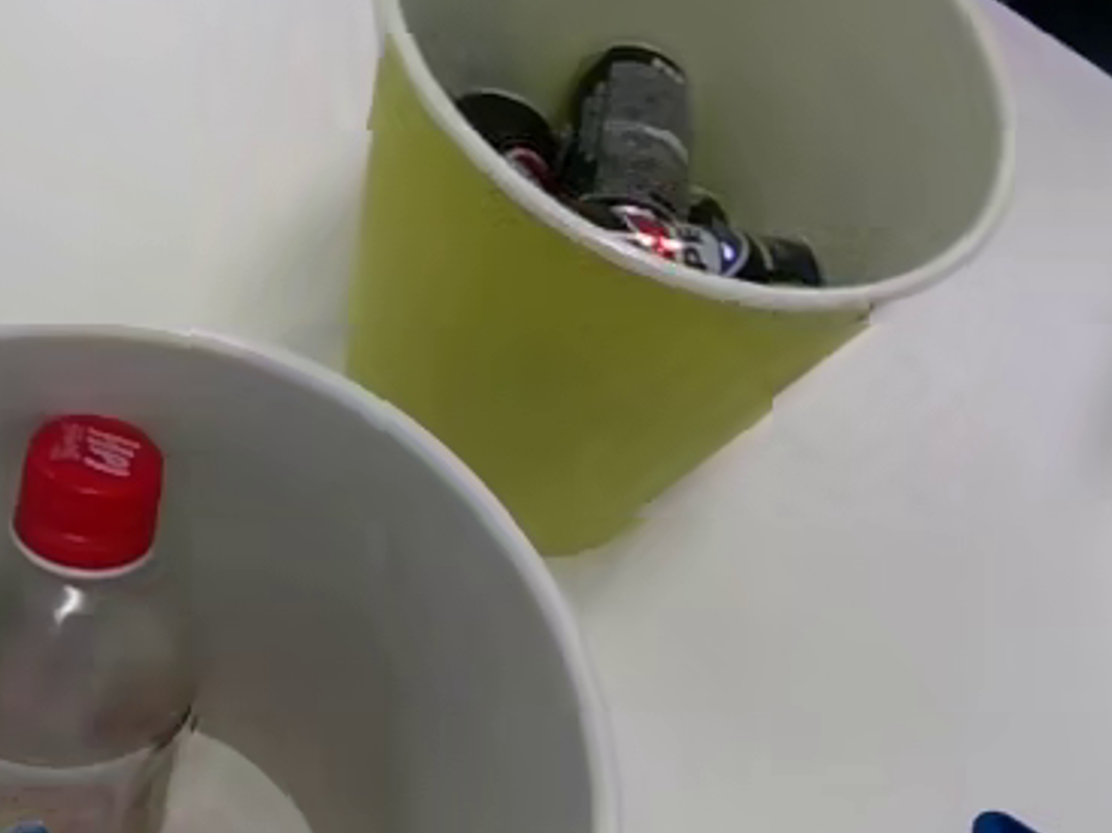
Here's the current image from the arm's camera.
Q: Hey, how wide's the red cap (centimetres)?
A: 2.8
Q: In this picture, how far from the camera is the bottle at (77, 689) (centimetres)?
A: 26.3
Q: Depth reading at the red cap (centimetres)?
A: 25.3
